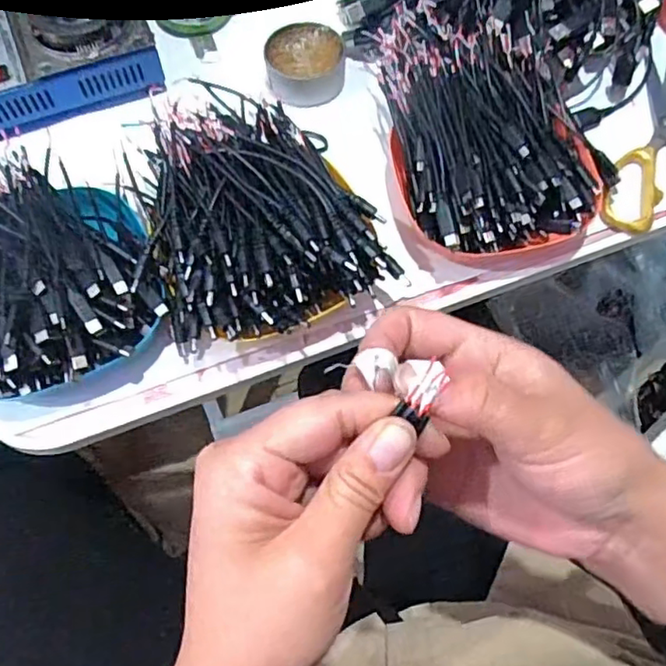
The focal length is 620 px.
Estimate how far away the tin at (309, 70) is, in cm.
49.8
